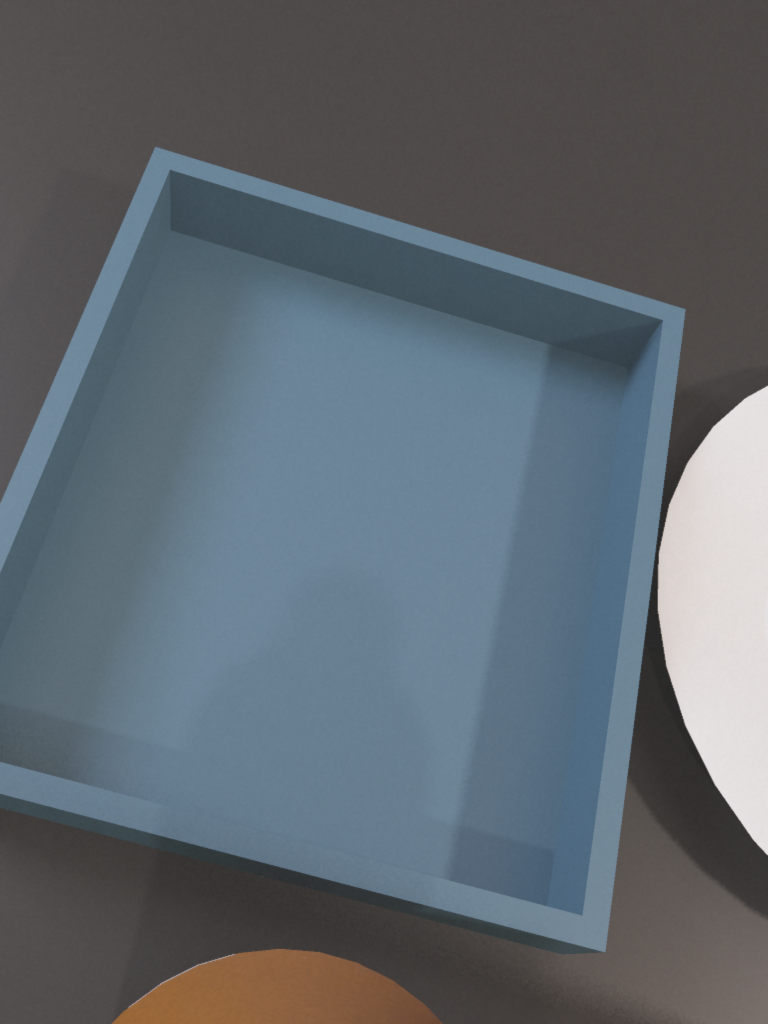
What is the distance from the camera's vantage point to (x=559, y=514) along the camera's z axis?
0.324 metres

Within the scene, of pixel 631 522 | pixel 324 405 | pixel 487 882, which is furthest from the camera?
pixel 324 405

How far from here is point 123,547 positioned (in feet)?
0.967

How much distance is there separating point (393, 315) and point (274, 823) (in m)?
0.164

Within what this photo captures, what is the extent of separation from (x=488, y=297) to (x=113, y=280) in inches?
4.58

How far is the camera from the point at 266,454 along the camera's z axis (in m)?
0.314

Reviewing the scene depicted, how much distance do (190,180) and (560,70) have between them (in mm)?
170

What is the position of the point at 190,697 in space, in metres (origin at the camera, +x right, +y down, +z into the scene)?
(-0.052, 0.050, 0.281)

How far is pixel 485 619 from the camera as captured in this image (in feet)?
1.002

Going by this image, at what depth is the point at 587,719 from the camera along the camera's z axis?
0.287m

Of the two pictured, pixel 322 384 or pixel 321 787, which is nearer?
pixel 321 787

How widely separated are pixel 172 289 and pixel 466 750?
0.169 meters

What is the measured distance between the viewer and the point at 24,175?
342mm

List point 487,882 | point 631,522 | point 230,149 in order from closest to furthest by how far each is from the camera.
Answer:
1. point 487,882
2. point 631,522
3. point 230,149

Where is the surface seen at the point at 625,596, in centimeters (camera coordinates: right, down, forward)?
(6.6, 2.3, 28.5)

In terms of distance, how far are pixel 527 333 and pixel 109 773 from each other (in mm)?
189

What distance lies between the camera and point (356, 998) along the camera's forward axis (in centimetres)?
13.3

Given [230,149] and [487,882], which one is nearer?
[487,882]

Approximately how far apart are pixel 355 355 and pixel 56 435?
0.102 metres

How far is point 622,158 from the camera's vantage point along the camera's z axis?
1.287 feet

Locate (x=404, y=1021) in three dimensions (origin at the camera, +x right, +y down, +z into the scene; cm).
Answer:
(0.3, 6.5, 13.4)

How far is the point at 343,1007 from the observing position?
0.130 m
